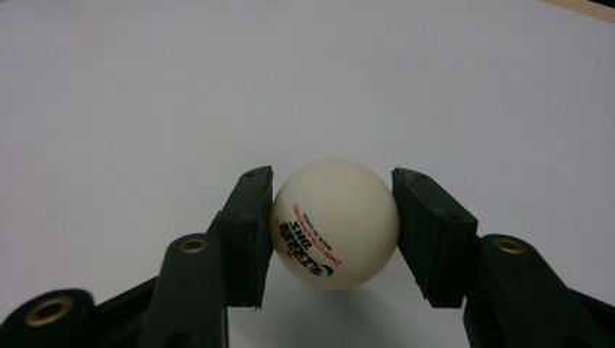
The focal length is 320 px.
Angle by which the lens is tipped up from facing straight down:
34°
